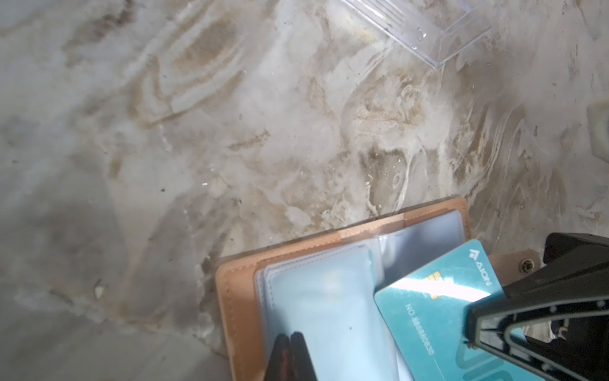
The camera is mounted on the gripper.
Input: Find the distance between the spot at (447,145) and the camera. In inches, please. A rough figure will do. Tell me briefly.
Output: Depth: 7 inches.
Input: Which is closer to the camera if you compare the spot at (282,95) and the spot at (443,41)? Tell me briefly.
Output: The spot at (282,95) sits closer.
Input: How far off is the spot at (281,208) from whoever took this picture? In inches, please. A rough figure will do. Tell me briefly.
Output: About 4 inches.
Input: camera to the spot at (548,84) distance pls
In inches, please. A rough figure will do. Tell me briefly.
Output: Somewhere near 10 inches.
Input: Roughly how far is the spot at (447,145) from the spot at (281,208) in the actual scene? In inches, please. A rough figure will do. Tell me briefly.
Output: The distance is about 5 inches.
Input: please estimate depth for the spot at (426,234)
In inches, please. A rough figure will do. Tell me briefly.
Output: Its depth is about 6 inches.
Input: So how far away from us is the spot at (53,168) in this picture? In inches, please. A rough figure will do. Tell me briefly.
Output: Close to 3 inches.
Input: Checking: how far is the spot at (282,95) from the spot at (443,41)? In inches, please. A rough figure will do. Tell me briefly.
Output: My estimate is 5 inches.
